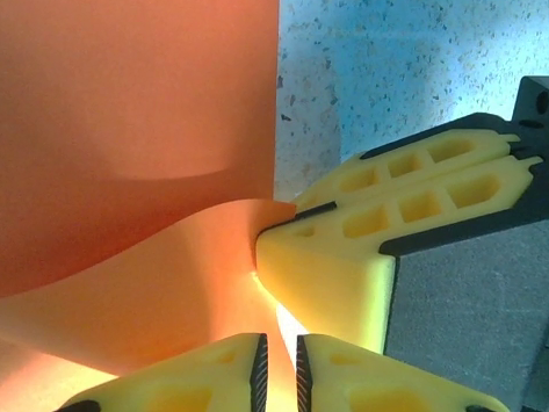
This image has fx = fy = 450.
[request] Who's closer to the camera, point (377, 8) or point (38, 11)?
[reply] Point (38, 11).
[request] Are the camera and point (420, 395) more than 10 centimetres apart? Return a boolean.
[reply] False
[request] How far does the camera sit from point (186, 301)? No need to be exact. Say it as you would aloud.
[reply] Eleven centimetres.
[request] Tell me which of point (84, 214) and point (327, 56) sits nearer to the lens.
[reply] Point (84, 214).
